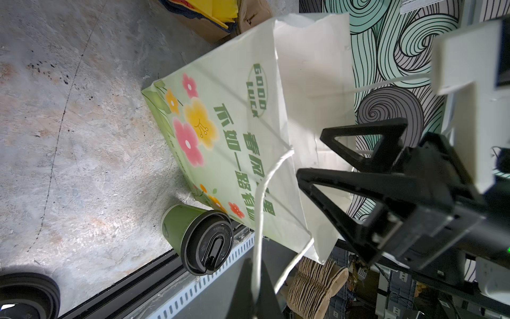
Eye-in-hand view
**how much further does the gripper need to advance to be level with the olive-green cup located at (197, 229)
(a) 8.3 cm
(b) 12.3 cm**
b

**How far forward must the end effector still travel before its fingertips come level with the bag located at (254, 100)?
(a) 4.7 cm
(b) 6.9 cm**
b

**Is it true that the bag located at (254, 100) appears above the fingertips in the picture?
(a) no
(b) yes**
b

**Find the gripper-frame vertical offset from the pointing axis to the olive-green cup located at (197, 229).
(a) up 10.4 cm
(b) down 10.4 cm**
b

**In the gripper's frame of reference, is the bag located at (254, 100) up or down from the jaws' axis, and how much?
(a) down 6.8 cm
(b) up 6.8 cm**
b

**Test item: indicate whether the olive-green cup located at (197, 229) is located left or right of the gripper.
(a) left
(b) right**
a

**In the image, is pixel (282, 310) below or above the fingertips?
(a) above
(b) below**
b

